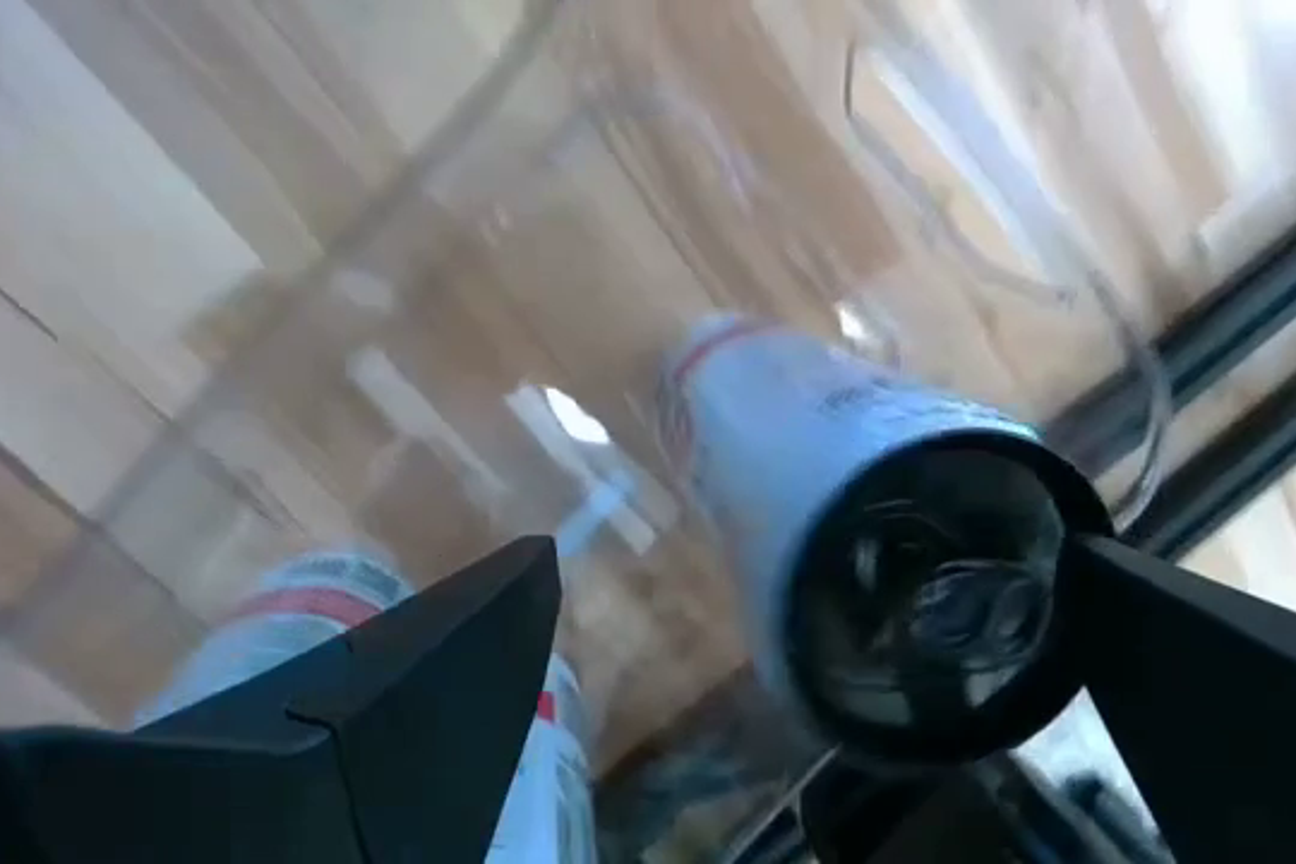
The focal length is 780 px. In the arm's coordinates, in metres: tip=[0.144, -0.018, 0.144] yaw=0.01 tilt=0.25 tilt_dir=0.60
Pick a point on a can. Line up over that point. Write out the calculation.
Can: pixel (891, 502)
Going straight down, the gripper lands at: (819, 565)
Error right in the picture ≈ 0.012 m
Error up in the picture ≈ 0.008 m
Picture right, in the arm's axes = (cos(yaw), sin(yaw)) = (cos(0.01), sin(0.01)) = (1.000, 0.010)
Picture up, in the arm's axes = (-sin(yaw), cos(yaw)) = (-0.010, 1.000)
Move = error right · picture right + error up · picture up = 0.012 · (1.000, 0.010) + 0.008 · (-0.010, 1.000) = (0.012, 0.008) m
Goal = tip + move = (0.144, -0.018) + (0.012, 0.008) = (0.156, -0.010) m
Distance to move = √(0.012² + 0.008²) = 0.014 m
Already lined up (within 0.02 m)? 0.014 < 0.02, so yes
